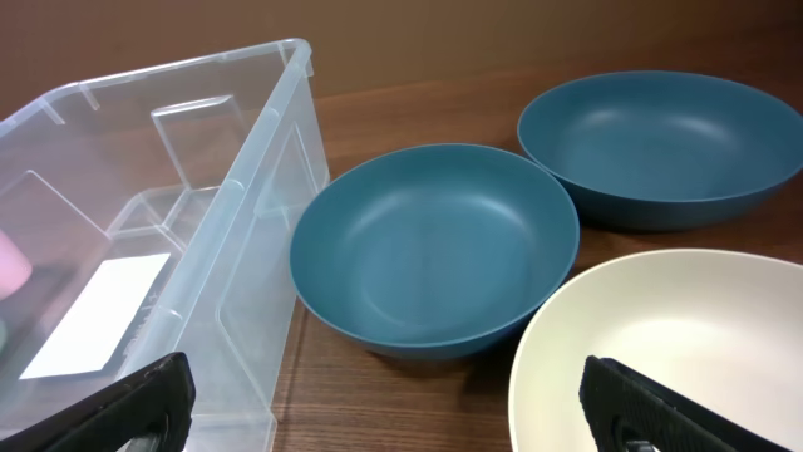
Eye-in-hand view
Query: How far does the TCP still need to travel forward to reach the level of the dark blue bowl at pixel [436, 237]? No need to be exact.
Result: 23 centimetres
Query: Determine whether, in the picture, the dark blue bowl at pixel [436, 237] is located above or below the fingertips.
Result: Above
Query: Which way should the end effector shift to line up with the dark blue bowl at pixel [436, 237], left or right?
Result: Right
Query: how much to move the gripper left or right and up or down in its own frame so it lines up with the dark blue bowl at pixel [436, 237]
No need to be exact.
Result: 3 centimetres right, 8 centimetres down
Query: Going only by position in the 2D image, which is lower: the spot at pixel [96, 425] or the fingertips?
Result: The spot at pixel [96, 425]
